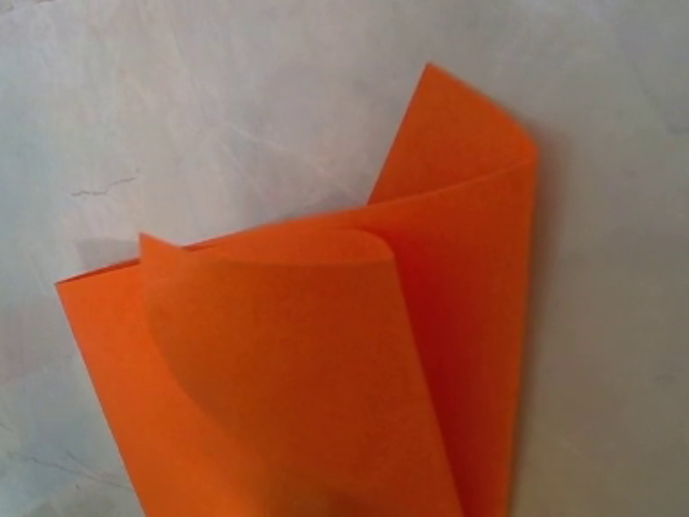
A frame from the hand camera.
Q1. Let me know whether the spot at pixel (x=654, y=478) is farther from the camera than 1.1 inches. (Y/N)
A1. Y

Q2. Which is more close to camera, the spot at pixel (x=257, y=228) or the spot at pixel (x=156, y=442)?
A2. The spot at pixel (x=257, y=228)

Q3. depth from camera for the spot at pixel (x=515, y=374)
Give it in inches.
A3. About 2.6 inches

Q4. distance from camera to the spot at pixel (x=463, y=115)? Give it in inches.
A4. About 2.5 inches

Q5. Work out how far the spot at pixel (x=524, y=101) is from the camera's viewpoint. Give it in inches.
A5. About 2.4 inches

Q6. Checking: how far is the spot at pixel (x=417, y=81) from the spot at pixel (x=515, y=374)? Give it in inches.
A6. About 1.1 inches

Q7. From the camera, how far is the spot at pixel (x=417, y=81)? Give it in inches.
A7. About 2.6 inches

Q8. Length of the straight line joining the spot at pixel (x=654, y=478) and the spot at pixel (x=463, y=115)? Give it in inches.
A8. About 1.4 inches

